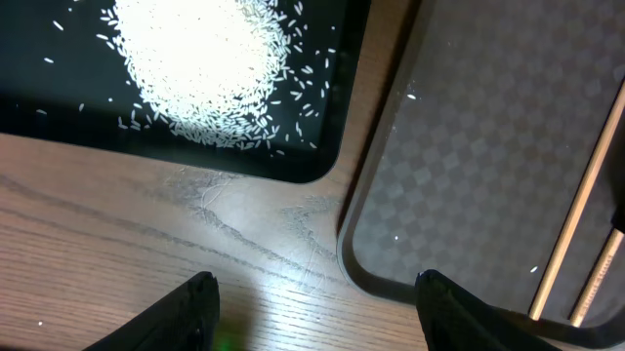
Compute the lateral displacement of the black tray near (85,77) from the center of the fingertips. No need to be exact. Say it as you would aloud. six inches to the left
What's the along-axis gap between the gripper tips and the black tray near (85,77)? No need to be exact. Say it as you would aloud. six inches
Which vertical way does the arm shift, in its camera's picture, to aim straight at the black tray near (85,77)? up
